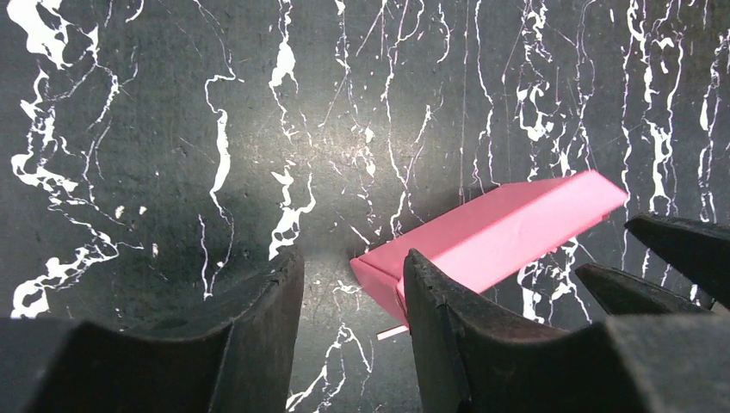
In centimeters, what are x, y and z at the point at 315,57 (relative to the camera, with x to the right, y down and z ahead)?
(-2.7, -9.6, 23.2)

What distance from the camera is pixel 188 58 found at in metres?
0.212

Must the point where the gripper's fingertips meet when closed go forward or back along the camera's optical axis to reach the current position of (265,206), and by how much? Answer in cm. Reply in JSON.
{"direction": "forward", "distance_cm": 8.0}

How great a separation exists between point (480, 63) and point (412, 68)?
0.175ft

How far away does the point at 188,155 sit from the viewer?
0.707ft

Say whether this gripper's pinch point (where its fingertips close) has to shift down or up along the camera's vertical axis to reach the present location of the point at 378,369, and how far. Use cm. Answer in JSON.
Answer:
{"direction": "down", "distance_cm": 9.2}

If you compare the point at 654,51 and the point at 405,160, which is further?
the point at 654,51

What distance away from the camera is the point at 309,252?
0.238 metres

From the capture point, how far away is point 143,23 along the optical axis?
0.205 m

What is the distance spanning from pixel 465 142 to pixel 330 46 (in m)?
0.113

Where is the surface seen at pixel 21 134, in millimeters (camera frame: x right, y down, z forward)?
(-176, -40, 193)

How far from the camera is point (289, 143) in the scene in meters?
0.231

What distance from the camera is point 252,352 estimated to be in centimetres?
7.8

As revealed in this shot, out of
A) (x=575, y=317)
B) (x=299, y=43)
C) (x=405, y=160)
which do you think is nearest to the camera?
(x=299, y=43)

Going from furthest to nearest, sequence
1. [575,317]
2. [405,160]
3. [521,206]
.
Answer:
[575,317], [405,160], [521,206]

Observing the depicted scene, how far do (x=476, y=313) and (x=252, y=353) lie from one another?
0.160 ft

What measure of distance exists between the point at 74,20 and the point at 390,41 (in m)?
0.179

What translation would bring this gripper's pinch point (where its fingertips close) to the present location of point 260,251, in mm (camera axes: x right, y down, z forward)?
(-58, 8, 81)

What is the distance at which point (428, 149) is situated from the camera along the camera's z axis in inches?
10.10

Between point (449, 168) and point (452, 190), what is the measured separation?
0.63 inches

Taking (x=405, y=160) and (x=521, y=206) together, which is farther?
(x=405, y=160)

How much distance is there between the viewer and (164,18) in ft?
0.681

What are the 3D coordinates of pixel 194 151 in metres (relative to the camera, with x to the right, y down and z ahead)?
(-0.096, -0.034, 0.216)

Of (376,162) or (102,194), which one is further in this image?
(376,162)

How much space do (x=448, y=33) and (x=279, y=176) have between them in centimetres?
15.3

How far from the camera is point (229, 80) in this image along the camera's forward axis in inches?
8.62

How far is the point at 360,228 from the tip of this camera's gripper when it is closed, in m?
0.098
